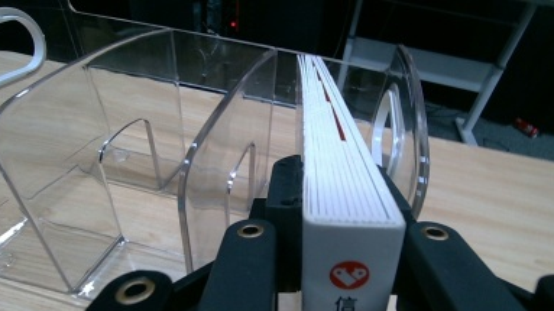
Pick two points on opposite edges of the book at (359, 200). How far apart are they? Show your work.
Actual span ≈ 2.0 cm
Edges: (303, 201), (394, 200)
Span in the image = √((394 − 303)² + (201 − 200)²) = 91 px
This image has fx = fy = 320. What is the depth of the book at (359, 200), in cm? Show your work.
Depth = focal length × actual span / span in the image = 320 × 2.0 / 91 = 7.0 cm
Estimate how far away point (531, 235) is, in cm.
28.5
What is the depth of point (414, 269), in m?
0.068
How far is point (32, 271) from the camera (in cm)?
20.1
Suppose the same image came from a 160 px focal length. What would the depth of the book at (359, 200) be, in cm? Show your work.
Depth = focal length × actual span / span in the image = 160 × 2.0 / 91 = 3.5 cm
